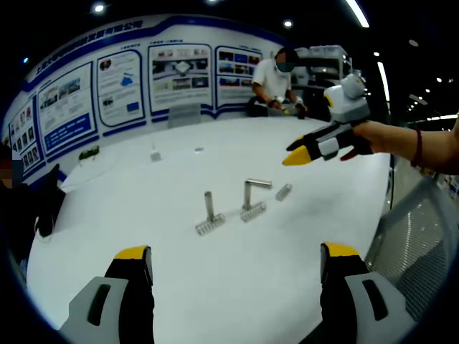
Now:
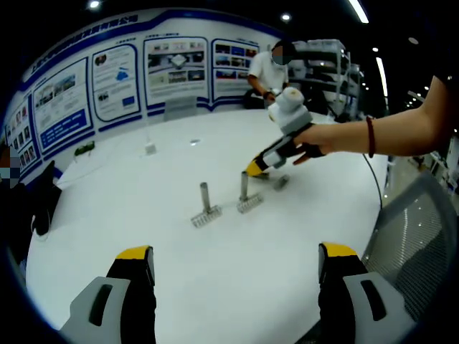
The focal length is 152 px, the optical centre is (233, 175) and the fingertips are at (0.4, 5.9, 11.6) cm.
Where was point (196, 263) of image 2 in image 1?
[199, 269]
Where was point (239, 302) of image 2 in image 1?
[240, 306]
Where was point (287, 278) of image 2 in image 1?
[290, 284]
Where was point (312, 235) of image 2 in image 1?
[314, 243]
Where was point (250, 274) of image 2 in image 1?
[252, 280]
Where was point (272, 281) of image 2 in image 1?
[275, 287]
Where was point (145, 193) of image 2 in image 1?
[150, 200]
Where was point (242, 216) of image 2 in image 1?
[245, 224]
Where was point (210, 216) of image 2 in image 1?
[214, 224]
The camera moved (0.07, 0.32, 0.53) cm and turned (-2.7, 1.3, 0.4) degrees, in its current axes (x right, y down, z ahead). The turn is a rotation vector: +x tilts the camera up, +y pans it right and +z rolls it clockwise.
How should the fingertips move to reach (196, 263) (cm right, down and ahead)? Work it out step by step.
Same point in image 1: (199, 269)
Lens distortion: too large to triangulate
Estimated depth ≈ 17.3 cm
Right of the camera ≈ -4.8 cm
Down from the camera ≈ 11.6 cm
Offset = (right, down, depth) - fingertips = (-4.8, 11.6, 17.3) - (0.4, 5.9, 11.6) = (-5.2, 5.7, 5.7) cm
Between the fingers? no
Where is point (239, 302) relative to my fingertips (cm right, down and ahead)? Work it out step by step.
Same point in image 1: (240, 306)
Lens distortion: too large to triangulate
Estimated depth ≈ 12.8 cm
Right of the camera ≈ 0.7 cm
Down from the camera ≈ 14.3 cm
Offset = (right, down, depth) - fingertips = (0.7, 14.3, 12.8) - (0.4, 5.9, 11.6) = (0.3, 8.4, 1.2) cm
Between the fingers? no
